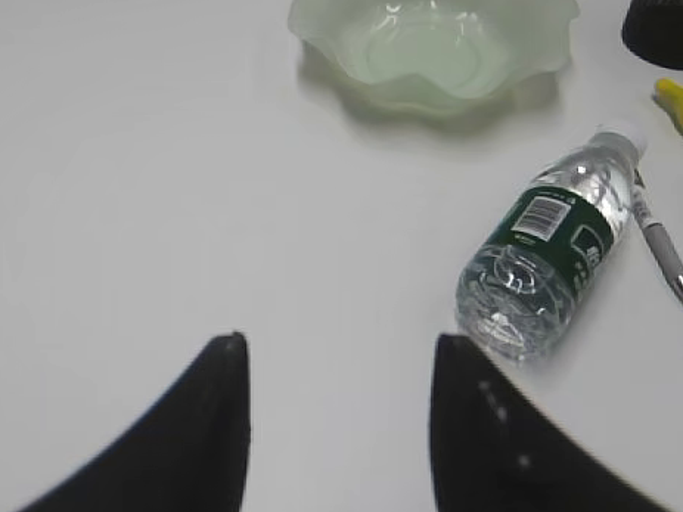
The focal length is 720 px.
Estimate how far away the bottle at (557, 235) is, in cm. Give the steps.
Physical size ≈ 5.3 cm
Edges: (512, 209), (601, 260)
Size in the image = sqrt((601 - 512)^2 + (260 - 209)^2) = 103 px
Depth = focal length * physical size / size in the image = 720 * 5.3 / 103 = 37.0 cm
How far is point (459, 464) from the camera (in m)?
0.098
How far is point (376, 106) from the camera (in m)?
0.529
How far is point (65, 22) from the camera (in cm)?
60.9
